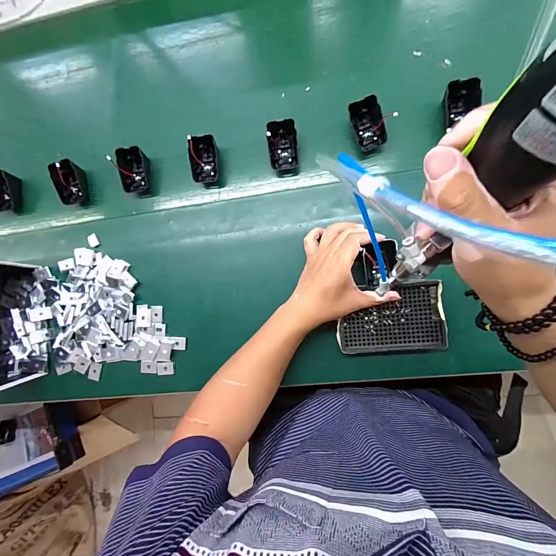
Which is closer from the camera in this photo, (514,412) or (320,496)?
(320,496)

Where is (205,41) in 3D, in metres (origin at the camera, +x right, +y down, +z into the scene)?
(-0.124, -0.406, 0.524)

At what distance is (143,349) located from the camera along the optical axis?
491mm

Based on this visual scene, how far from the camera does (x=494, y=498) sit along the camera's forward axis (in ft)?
0.840

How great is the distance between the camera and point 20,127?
0.640 metres

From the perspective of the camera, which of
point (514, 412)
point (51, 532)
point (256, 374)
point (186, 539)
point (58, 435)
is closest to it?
point (186, 539)

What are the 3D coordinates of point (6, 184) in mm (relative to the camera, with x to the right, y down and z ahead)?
(-469, -162, 527)

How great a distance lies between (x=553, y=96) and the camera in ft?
0.370

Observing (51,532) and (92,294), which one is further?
(51,532)

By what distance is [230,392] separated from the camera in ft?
1.305

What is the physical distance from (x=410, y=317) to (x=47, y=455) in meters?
1.131

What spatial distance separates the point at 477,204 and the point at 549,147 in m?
0.042

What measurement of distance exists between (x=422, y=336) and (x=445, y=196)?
0.995 ft

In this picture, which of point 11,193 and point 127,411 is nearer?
point 11,193

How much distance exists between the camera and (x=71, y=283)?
0.508m

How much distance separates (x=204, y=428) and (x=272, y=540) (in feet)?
0.552

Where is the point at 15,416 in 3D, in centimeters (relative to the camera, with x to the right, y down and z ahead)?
(-78.5, 41.3, 91.2)

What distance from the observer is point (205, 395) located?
40.4 cm

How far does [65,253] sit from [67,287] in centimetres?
6.8

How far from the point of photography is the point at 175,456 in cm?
36.3

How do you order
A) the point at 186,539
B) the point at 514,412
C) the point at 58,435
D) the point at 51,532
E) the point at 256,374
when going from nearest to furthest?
1. the point at 186,539
2. the point at 256,374
3. the point at 514,412
4. the point at 58,435
5. the point at 51,532

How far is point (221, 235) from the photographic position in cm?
48.8

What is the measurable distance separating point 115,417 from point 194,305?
35.75 inches
